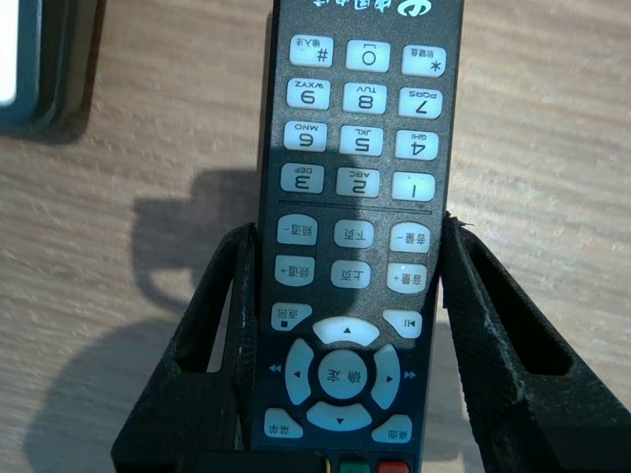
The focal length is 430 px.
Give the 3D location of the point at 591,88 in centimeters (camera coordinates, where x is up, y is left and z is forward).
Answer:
(5.0, -9.3, 15.0)

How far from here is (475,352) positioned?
90 mm

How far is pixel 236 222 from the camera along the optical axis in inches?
5.73

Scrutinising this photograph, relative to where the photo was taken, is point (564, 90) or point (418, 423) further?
point (564, 90)

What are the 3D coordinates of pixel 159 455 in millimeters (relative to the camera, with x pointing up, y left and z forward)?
(-33, 23, 62)

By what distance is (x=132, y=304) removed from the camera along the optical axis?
0.479 feet

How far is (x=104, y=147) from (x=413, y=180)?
10.3 cm

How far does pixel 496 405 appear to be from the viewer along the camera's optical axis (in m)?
0.081

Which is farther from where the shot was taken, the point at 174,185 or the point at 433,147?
the point at 174,185

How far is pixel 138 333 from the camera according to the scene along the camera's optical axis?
14.6cm

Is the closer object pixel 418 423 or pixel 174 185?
pixel 418 423

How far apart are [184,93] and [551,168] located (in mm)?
127

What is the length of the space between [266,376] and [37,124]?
3.88 inches

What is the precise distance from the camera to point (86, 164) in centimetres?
14.3

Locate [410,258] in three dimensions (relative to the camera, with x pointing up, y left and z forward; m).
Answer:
(-0.006, -0.024, 0.111)

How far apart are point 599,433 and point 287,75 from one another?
9.5cm

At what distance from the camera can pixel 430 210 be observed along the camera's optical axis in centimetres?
11.1

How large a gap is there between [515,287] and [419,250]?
25 millimetres

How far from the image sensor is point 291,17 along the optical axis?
0.350 ft

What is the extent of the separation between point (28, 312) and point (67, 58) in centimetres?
8.7

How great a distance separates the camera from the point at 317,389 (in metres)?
0.111
